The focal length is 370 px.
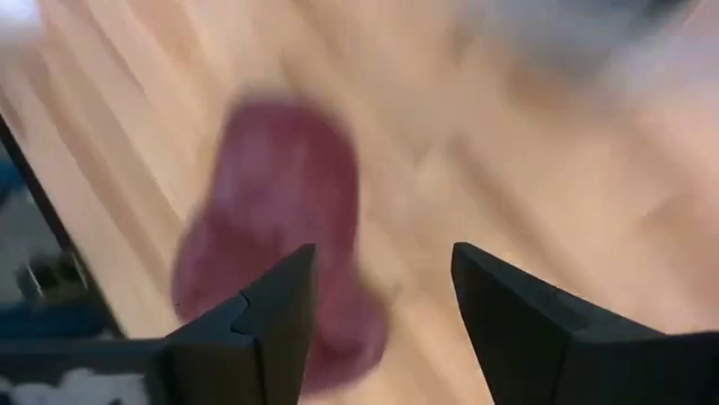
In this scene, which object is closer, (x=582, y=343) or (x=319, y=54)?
(x=582, y=343)

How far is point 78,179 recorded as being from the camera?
1.402ft

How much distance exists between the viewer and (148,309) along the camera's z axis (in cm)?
39.8

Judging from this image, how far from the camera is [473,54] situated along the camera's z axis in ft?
0.944

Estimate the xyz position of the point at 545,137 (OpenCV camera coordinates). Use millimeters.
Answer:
(141, -49, 274)

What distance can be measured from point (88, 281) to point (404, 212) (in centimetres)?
37.6

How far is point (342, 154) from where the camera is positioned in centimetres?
31.8

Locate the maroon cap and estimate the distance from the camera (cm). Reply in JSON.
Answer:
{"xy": [281, 214], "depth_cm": 32.3}

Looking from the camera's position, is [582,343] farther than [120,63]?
No

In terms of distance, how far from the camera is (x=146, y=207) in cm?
39.6

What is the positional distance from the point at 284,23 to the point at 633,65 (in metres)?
0.285

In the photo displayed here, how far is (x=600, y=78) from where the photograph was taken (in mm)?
261

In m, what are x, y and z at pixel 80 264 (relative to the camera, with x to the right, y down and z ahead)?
(-0.322, 0.071, 0.418)

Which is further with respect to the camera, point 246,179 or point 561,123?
point 246,179

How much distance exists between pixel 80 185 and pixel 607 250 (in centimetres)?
53.8

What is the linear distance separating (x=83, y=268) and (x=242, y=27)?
33.0 centimetres

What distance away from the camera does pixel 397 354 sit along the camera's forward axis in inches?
12.41

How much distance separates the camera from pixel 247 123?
335 mm
